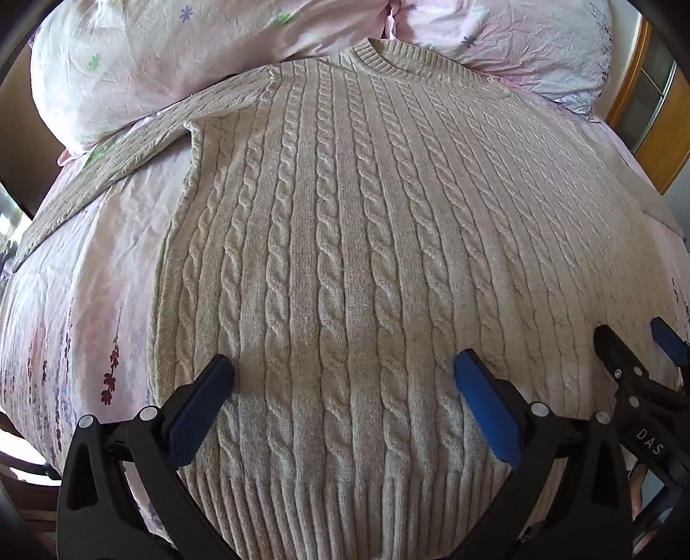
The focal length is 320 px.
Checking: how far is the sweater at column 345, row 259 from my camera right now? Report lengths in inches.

5.1

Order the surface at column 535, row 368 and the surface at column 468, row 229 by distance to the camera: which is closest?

surface at column 535, row 368

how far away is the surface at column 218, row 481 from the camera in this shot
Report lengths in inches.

3.5

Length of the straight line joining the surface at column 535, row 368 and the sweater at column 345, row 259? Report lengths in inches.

4.1

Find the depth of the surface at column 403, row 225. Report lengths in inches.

5.5

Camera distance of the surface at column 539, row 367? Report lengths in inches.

4.3

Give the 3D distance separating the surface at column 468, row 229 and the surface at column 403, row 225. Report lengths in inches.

1.4

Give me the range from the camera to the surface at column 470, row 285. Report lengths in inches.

4.9

